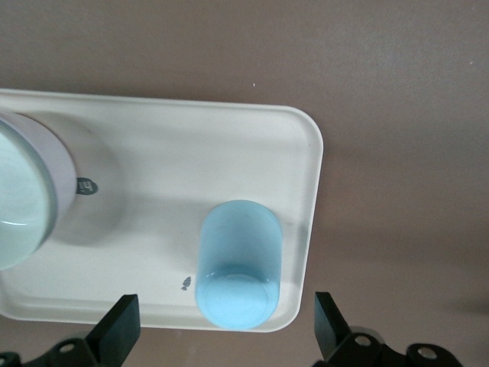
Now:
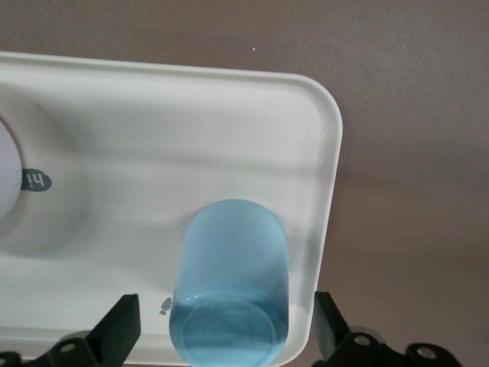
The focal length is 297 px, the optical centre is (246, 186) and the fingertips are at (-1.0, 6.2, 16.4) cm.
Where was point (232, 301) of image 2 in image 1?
[239, 277]
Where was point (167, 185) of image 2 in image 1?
[187, 189]
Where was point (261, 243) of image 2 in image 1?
[260, 234]
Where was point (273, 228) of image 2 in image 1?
[270, 223]
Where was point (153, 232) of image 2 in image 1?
[177, 226]
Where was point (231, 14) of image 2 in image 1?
[236, 59]
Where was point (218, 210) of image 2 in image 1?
[227, 209]
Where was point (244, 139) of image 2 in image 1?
[246, 154]
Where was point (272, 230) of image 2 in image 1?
[269, 224]
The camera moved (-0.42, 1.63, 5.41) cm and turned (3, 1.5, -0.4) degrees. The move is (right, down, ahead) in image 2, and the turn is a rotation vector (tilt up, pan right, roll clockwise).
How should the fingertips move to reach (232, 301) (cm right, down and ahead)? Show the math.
Same point in image 1: (239, 277)
Lens distortion: small
Corrected for the turn = (239, 277) rotated by (-3, -1.5, 0.4) degrees = (230, 294)
Parallax in y = 294 - 301 = -7 px, too small to triangulate
Estimated depth ≈ 12.3 cm
Right of the camera = (x - centre x) · depth / focal length = (232 - 246) · 12.3 / 297 = -0.6 cm
Down from the camera = (y - centre y) · depth / focal length = (301 - 186) · 12.3 / 297 = 4.8 cm
Offset = (right, down, depth) - fingertips = (-0.6, 4.8, 12.3) - (-1.0, 6.2, 16.4) = (0.4, -1.4, -4.1) cm
Is that point where the fingertips would close? maybe
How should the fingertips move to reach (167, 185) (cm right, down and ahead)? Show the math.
Same point in image 1: (187, 189)
Lens distortion: small
Corrected for the turn = (187, 189) rotated by (-3, -1.5, 0.4) degrees = (179, 204)
Parallax in y = 204 - 185 = 19 px
Pixels from centre = 204 - 186 = 18 px
Depth = (focal length · move down - pixels from centre · move ahead) / parallax = (297 · 1.63 - 18 · 5.41) / 19 = (484.11 - 97.38) / 19 = 386.73 / 19 = 20.4 cm
Right of the camera = (x - centre x) · depth / focal length = (167 - 246) · 20.4 / 297 = -5.4 cm
Down from the camera = (y - centre y) · depth / focal length = (185 - 186) · 20.4 / 297 = -0.1 cm
Offset = (right, down, depth) - fingertips = (-5.4, -0.1, 20.4) - (-1.0, 6.2, 16.4) = (-4.4, -6.3, 4.0) cm
Is that point where the fingertips would close? no
